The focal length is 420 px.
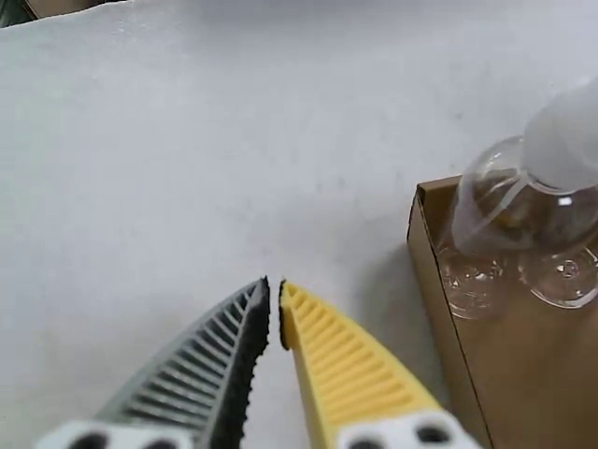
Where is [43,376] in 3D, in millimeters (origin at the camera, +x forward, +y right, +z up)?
(226, -136, -80)

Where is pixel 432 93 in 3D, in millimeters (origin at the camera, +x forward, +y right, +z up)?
(282, 90, 89)

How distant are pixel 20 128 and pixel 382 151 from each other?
0.289m

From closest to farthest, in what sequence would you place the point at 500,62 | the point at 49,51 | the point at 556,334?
the point at 556,334
the point at 500,62
the point at 49,51

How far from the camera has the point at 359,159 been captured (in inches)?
10.45

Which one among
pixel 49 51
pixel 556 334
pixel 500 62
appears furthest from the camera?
pixel 49 51

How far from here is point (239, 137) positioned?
294 mm

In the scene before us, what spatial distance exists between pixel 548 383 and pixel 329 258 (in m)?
0.117

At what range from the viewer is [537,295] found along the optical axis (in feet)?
0.683

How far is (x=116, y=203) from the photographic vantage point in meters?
0.281

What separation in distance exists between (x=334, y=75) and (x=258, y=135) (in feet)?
0.242

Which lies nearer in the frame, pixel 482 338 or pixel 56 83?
pixel 482 338

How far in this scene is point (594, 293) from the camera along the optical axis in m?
0.203

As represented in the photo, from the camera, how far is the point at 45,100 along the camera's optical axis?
0.355m

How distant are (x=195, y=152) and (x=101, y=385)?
0.156 meters

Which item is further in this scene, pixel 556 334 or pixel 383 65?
pixel 383 65

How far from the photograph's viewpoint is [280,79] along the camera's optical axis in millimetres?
316

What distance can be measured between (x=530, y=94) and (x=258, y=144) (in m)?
0.178

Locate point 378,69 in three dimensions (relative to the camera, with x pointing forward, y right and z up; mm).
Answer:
(302, 58, 112)

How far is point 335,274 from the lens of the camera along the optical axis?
228 millimetres

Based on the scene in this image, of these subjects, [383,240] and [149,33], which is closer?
[383,240]

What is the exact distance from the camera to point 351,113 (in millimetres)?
286

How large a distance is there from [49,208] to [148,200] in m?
0.073
